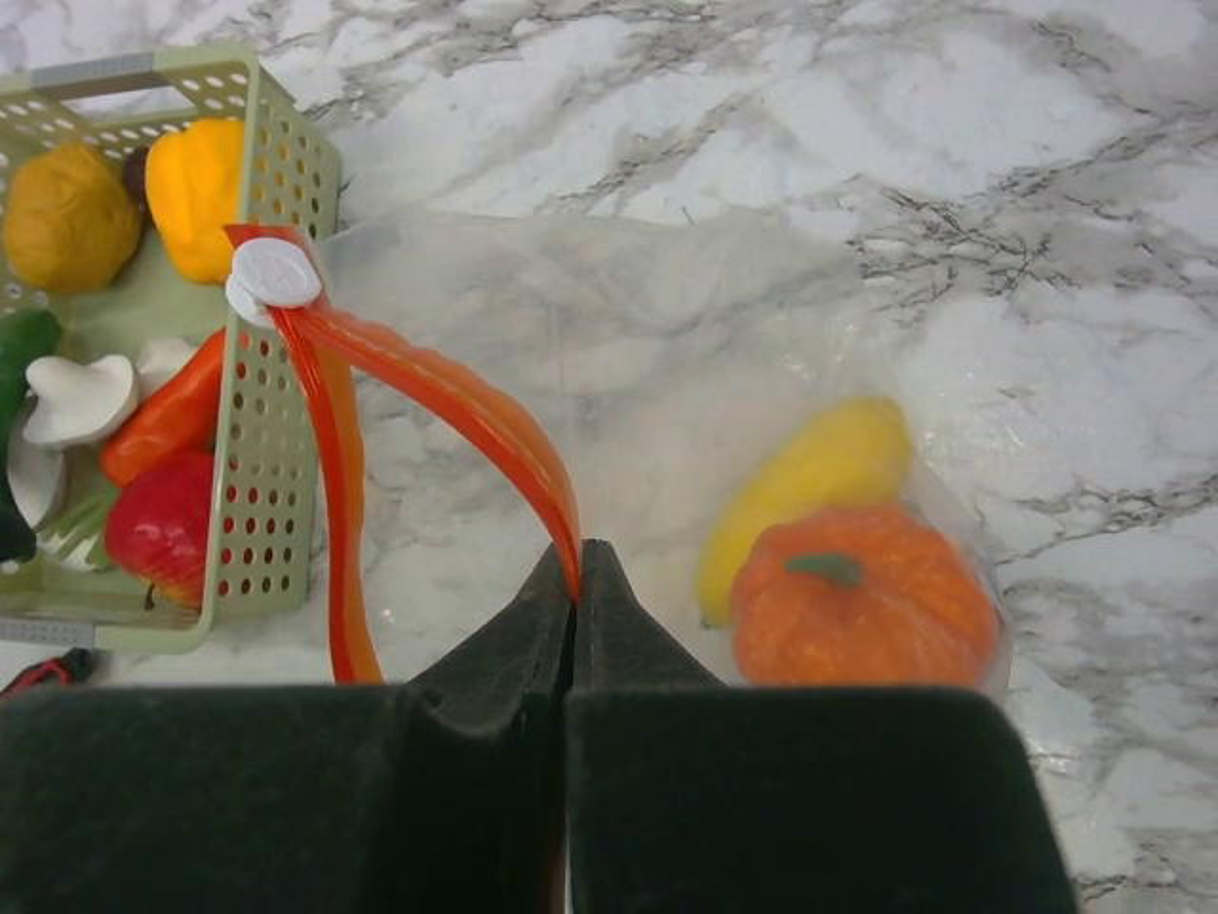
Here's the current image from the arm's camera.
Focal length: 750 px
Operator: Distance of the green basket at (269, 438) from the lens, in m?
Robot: 0.373
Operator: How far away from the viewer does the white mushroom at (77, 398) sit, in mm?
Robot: 389
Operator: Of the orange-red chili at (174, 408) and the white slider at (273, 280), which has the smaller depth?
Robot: white slider
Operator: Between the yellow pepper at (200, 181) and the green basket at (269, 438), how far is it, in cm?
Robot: 13.5
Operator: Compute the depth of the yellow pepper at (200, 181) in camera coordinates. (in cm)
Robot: 37.3
